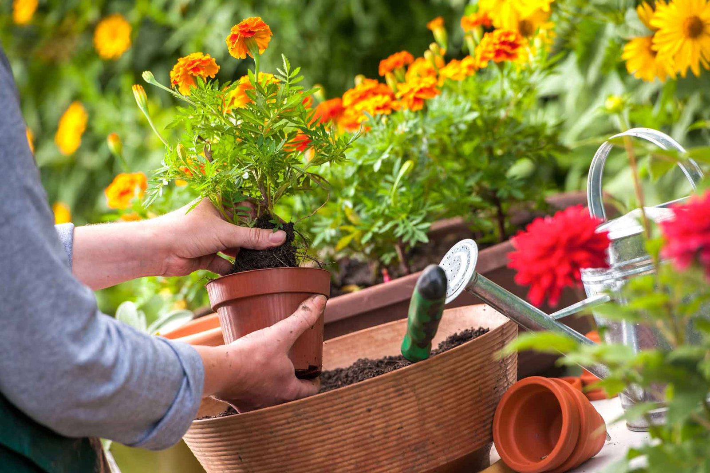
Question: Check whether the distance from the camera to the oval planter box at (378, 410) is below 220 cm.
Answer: Yes.

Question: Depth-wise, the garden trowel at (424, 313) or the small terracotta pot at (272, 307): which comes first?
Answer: The garden trowel.

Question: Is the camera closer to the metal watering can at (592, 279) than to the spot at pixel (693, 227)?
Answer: No.

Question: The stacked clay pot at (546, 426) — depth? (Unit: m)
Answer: ~1.122 m.

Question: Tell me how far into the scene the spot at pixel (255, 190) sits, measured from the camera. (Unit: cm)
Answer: ~124.2 cm.

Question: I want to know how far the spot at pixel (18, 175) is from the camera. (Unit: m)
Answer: ~0.879 m.

